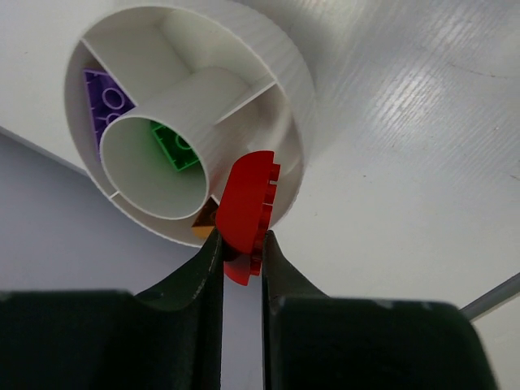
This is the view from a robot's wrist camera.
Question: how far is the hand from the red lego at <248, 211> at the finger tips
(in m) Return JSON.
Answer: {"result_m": 0.011}

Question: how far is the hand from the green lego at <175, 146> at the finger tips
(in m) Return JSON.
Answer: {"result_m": 0.090}

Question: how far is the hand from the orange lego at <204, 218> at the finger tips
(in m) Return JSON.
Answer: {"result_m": 0.083}

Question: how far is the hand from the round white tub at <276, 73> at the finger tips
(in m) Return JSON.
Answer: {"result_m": 0.078}

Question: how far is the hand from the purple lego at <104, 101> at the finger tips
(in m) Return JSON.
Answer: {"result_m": 0.132}

